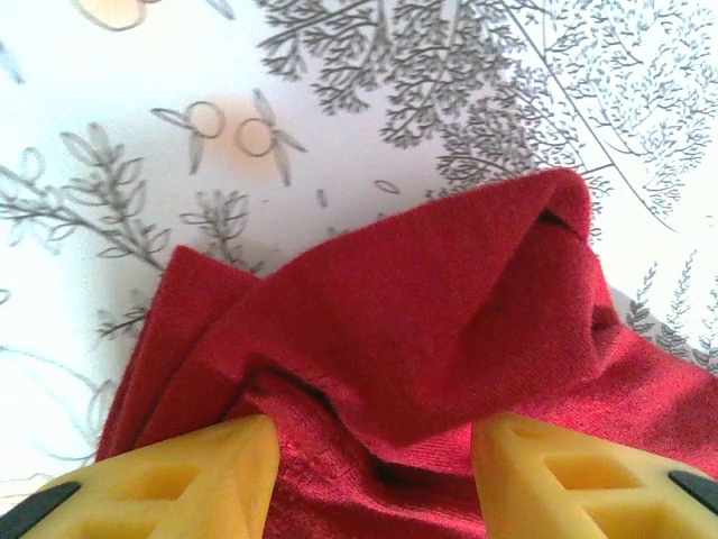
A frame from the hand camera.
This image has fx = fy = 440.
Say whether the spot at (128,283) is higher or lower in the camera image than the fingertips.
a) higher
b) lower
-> a)
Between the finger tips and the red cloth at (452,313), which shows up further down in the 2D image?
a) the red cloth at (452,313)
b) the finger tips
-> b)
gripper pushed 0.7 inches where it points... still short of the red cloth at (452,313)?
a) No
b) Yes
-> a)
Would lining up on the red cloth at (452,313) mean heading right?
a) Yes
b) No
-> a)
